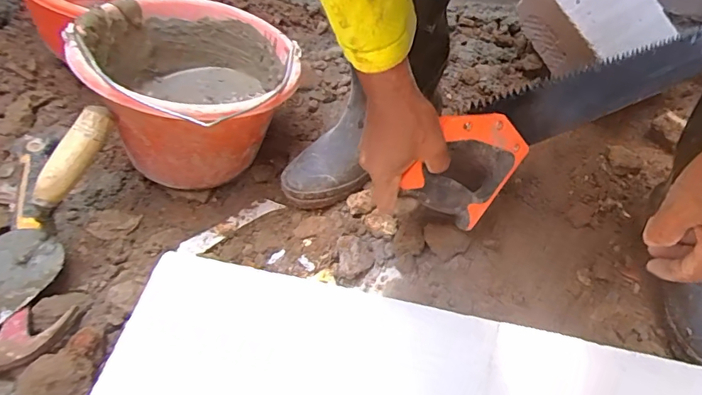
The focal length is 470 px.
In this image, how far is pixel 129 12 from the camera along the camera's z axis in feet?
2.049

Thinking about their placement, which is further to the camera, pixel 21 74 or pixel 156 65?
pixel 21 74

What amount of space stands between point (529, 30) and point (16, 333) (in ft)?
2.381

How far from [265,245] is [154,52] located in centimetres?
30.8

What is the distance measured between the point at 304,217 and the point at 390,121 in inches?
9.18

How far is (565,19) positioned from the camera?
0.616 m

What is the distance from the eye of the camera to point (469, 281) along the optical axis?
0.523 meters

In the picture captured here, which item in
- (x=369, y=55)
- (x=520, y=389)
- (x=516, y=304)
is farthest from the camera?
(x=516, y=304)

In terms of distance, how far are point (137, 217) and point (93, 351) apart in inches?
6.92

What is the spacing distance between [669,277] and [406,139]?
0.823 feet

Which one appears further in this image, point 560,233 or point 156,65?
point 156,65

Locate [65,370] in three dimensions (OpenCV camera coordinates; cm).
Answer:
(-26.1, 15.9, 48.5)

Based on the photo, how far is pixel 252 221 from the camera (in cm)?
61.8

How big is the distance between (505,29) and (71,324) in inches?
28.42

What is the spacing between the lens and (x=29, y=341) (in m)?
0.513

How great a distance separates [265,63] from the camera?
66.1 centimetres

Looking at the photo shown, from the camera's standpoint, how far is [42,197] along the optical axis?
524 mm

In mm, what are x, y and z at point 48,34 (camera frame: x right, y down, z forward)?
(-428, -235, 729)

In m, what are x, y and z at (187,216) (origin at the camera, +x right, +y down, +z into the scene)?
(-0.201, 0.022, 0.629)

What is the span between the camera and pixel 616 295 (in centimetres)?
50.0

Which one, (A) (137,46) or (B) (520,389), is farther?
(A) (137,46)

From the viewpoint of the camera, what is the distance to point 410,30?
1.289ft

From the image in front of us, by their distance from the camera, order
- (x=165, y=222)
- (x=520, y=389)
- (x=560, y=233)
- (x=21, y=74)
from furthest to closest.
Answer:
(x=21, y=74)
(x=165, y=222)
(x=560, y=233)
(x=520, y=389)
